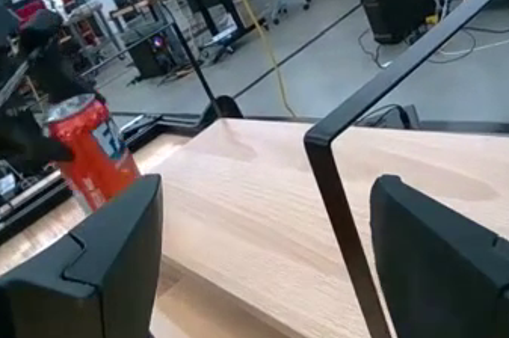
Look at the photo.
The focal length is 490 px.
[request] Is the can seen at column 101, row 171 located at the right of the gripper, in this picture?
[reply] nope
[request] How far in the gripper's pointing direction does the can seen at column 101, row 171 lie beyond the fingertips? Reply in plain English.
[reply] About 30 cm.
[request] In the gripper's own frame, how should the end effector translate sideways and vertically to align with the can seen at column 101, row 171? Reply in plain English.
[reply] Move the gripper 12 cm to the left and 15 cm down.
